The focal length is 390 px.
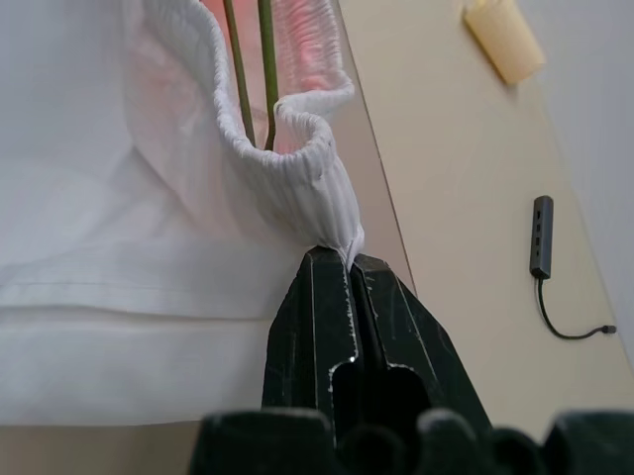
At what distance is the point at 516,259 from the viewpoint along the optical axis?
443 millimetres

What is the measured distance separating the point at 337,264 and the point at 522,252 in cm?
45.0

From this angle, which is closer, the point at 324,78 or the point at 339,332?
the point at 339,332

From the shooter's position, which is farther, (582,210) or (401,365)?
(582,210)

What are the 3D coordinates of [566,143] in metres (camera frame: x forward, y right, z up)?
(0.568, 0.367, 0.136)

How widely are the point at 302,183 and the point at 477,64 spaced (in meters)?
0.552

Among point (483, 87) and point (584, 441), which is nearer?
point (584, 441)

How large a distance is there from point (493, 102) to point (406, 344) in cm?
55.8

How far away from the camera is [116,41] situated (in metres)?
0.205

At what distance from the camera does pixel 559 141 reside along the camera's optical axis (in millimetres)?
574

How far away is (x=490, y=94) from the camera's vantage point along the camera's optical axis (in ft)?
1.745

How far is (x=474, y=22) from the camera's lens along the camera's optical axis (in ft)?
1.574

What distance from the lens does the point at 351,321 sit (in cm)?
6.5

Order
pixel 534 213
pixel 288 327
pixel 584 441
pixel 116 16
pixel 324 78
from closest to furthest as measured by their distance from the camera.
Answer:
pixel 584 441, pixel 288 327, pixel 324 78, pixel 116 16, pixel 534 213

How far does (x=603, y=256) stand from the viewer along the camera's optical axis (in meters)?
0.540

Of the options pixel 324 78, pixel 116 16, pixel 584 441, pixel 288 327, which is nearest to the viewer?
pixel 584 441

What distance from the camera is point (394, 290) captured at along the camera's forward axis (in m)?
0.071

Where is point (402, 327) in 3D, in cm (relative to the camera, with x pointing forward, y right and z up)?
(6.4, 1.5, -1.5)

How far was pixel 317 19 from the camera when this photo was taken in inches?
5.03

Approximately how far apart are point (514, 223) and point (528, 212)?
49 millimetres

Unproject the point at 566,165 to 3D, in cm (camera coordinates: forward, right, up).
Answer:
(57.0, 36.9, 10.5)

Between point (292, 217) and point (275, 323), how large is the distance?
0.079 ft

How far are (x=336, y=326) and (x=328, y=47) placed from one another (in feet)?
0.320
